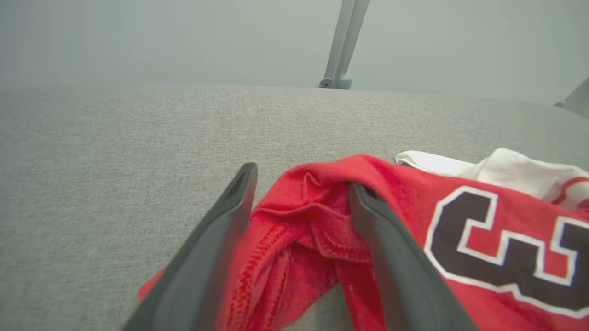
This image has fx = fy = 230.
Which one is less deep in the scene, the spot at pixel (48, 151) or the spot at pixel (200, 23)?
(A) the spot at pixel (200, 23)
(B) the spot at pixel (48, 151)

(B)

Is the spot at pixel (428, 222) in front of the spot at pixel (100, 51), as seen from the camera?
(A) No
(B) Yes

(B)

What's the depth to the spot at pixel (403, 135)?
(A) 446 mm
(B) 246 mm

(B)

Which of the spot at pixel (154, 146) and the spot at pixel (118, 109) is the camera farther from?
(A) the spot at pixel (154, 146)
(B) the spot at pixel (118, 109)

(B)

Please compute the straight-line distance between the spot at pixel (403, 135) and the spot at pixel (200, 23).
(A) 467 mm
(B) 220 mm

(A)

If you measured straight from the spot at pixel (48, 151) to the spot at pixel (154, 146) with a ruler, what would you get?
(A) 82 mm
(B) 19 mm
(C) 39 mm
(D) 171 mm

(A)

